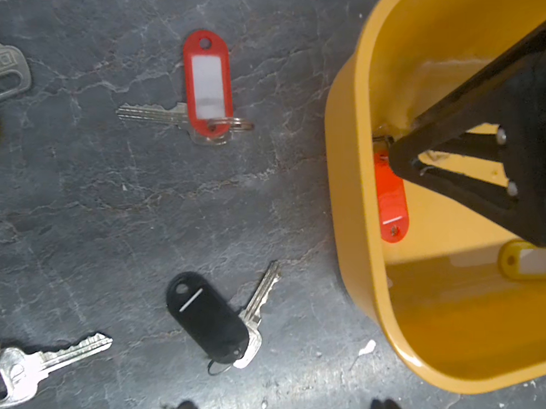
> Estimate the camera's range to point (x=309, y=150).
approximately 7.9 inches
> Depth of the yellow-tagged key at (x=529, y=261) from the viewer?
approximately 9.0 inches
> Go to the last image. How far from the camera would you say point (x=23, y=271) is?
approximately 6.7 inches
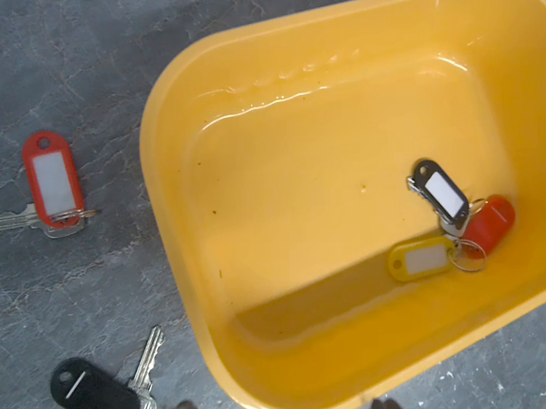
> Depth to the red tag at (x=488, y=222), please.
approximately 9.9 inches
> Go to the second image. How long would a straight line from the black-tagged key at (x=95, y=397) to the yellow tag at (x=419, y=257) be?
approximately 7.9 inches
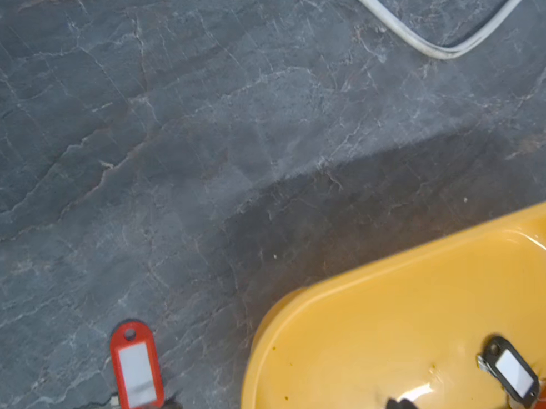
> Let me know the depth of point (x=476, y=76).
approximately 10.3 inches
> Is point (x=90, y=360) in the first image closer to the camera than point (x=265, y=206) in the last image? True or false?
true
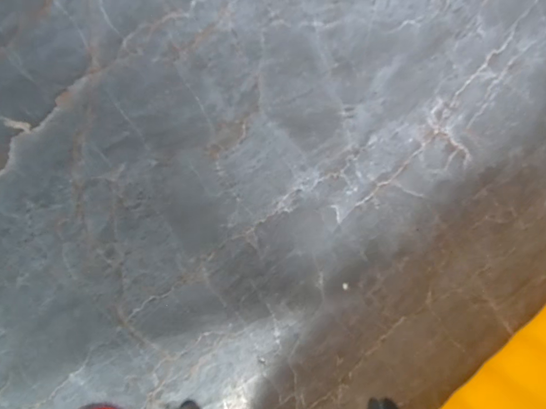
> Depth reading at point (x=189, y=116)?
approximately 4.3 inches
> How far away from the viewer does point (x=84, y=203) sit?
approximately 4.3 inches
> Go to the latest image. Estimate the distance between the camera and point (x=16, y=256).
approximately 4.3 inches
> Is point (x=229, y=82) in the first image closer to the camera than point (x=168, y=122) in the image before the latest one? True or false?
true
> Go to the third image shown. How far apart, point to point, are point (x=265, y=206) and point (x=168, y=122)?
approximately 2.8 inches
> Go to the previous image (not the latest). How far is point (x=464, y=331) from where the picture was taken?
approximately 9.5 inches
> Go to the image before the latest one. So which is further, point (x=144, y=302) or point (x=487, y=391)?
point (x=487, y=391)
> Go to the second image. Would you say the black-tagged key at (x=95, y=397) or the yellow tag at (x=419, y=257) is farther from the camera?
the yellow tag
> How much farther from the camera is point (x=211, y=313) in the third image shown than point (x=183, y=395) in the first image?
1.1 inches
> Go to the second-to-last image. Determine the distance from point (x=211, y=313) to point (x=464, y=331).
approximately 6.5 inches
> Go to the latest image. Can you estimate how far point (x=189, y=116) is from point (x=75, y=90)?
approximately 1.2 inches
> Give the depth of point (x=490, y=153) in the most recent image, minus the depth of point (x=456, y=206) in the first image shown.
-3.6 inches
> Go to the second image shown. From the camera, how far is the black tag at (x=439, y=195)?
approximately 9.7 inches
